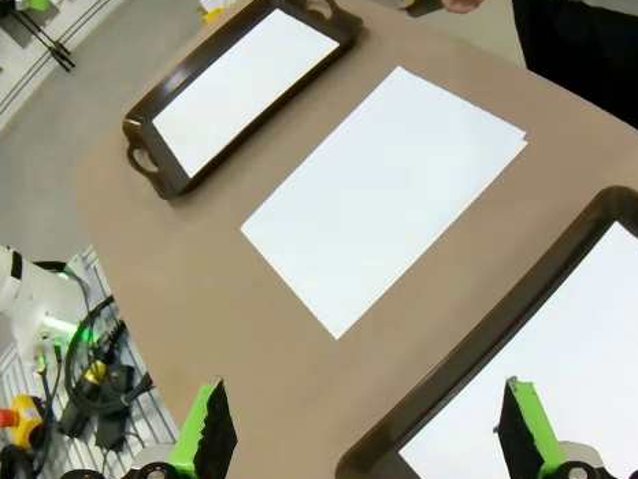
(1) How long is the sheet at (411, 158) in reality in centimeters?
Solution: 30.2 cm
